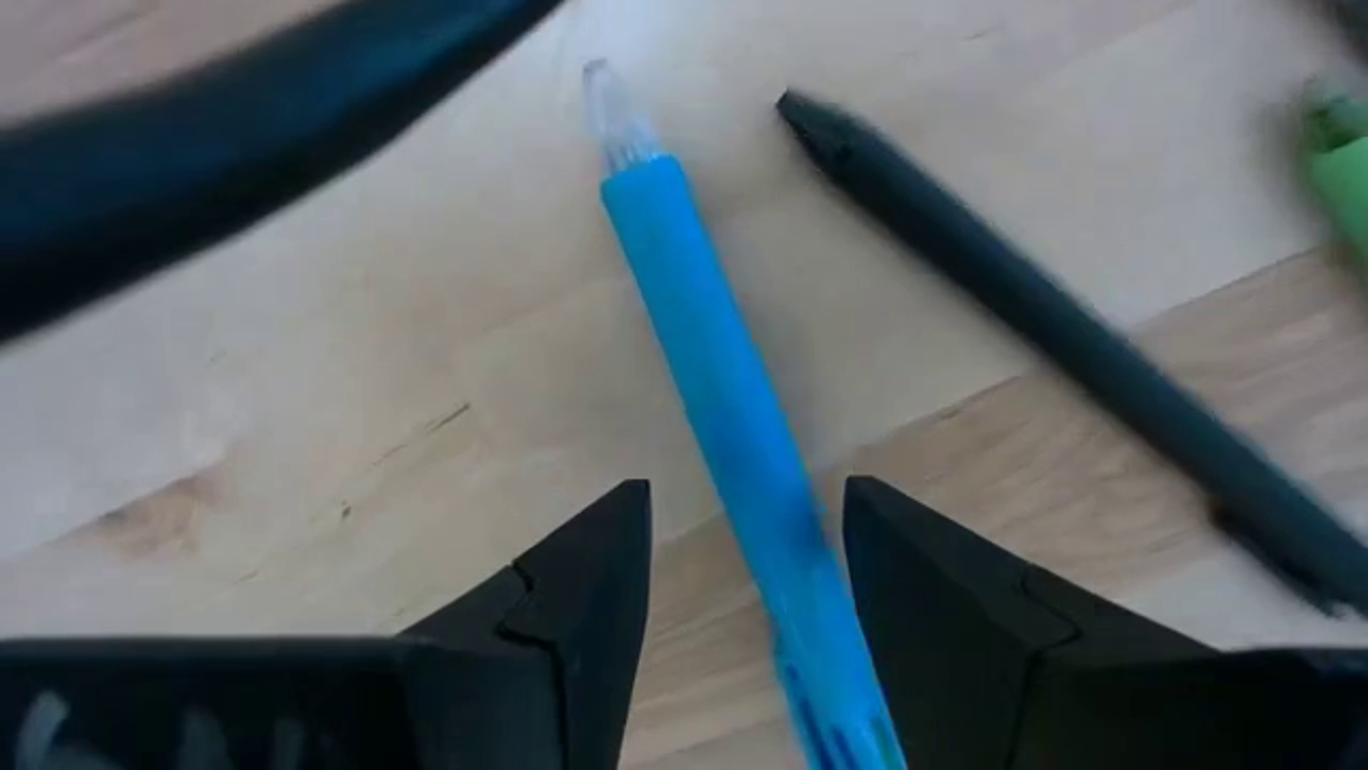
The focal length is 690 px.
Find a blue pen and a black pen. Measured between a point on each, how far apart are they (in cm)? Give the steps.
Blue pen: pixel (734, 409), depth: about 10.7 cm
Black pen: pixel (1266, 512), depth: about 12.0 cm
Gap across the image: about 9.6 cm
Depth gap = 12.0 - 10.7 = 1.3 cm
Distance = sqrt(gap across the image^2 + depth gap^2) = sqrt(9.6^2 + 1.3^2) = 9.7 cm
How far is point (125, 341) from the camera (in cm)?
11.8
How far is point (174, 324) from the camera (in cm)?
11.8
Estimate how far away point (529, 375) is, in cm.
12.0
